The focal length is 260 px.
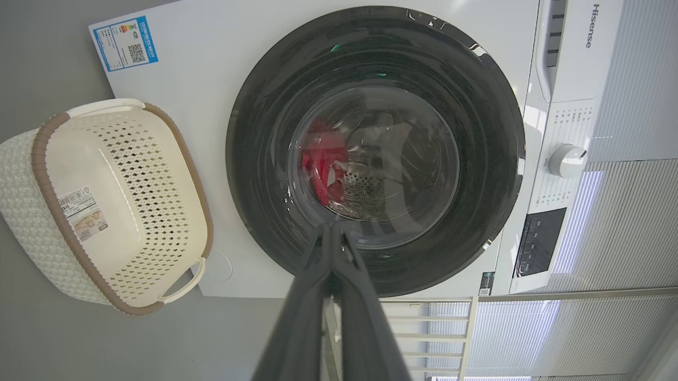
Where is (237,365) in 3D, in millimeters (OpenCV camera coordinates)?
(-308, 546, 763)

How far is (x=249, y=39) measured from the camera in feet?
1.179

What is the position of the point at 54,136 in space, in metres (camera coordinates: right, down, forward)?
(-0.399, -0.068, 0.338)

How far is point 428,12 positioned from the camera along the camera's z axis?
0.318 meters

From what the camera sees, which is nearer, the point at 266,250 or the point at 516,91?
the point at 516,91

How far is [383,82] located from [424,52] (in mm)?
68

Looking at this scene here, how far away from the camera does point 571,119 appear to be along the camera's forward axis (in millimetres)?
356

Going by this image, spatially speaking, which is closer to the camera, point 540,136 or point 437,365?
point 540,136

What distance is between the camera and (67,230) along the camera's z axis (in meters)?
0.234

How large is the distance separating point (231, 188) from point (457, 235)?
0.378 meters

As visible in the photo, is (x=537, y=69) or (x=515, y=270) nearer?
(x=537, y=69)

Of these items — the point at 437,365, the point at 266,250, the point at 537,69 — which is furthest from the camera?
the point at 437,365

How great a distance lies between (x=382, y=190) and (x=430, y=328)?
1.315 metres

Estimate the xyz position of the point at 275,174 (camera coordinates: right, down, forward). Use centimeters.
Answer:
(-10.4, -1.6, 42.3)

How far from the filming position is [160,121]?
15.78 inches

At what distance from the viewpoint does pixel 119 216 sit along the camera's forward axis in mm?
440

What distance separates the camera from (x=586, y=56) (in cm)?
31.9

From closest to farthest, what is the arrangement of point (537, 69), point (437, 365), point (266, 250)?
point (537, 69) → point (266, 250) → point (437, 365)

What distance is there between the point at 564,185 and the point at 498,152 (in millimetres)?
148

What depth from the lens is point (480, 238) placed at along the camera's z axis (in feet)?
1.332

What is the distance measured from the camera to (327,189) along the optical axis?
1.669 feet

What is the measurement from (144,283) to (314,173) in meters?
0.329

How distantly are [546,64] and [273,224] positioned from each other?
18.06 inches
